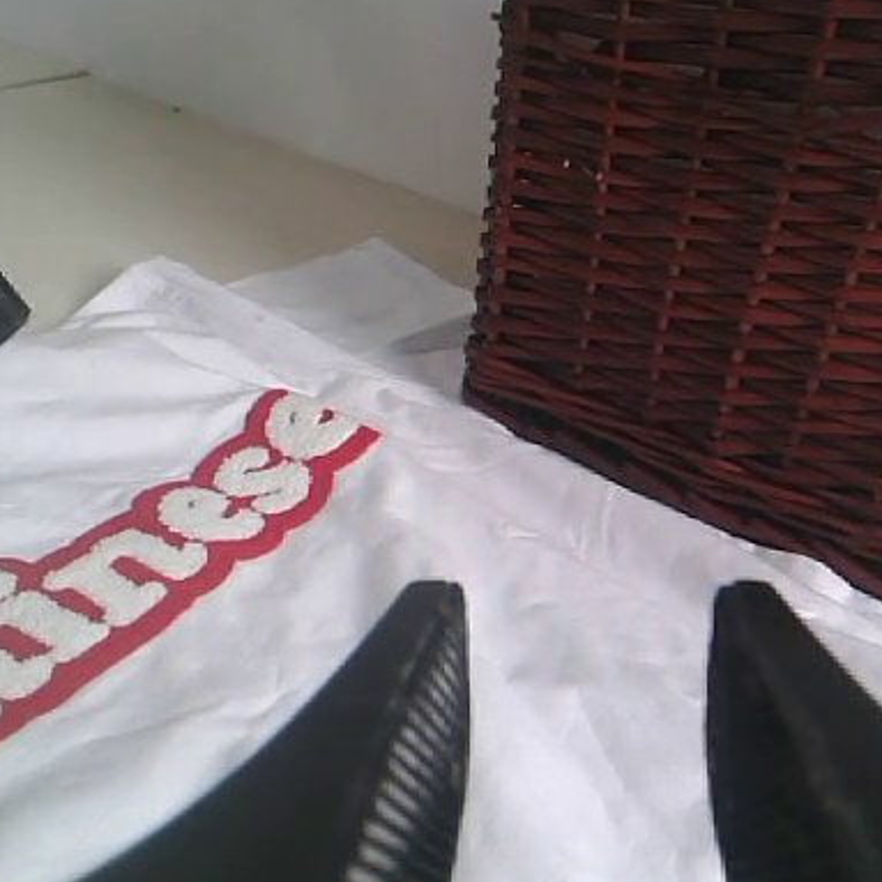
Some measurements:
the white T-shirt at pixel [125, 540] forward offset from the gripper tips along the gripper's pointing direction	11.2 in
the basket at pixel [853, 104] forward offset from the gripper tips along the gripper's pointing direction	13.2 in
the basket at pixel [853, 104] alignment move from the tool axis	4.2 in right, then 0.3 in up
lateral gap from the gripper to the white T-shirt	6.8 in left
